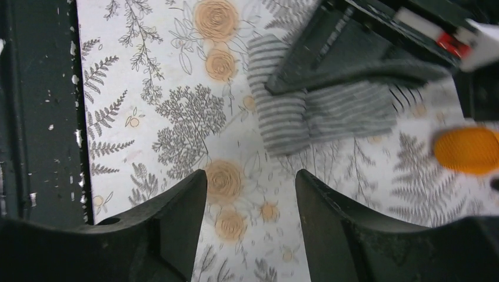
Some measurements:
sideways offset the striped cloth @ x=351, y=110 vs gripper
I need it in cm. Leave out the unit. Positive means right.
9.0
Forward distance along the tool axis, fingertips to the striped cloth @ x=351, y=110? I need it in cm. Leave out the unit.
8.9
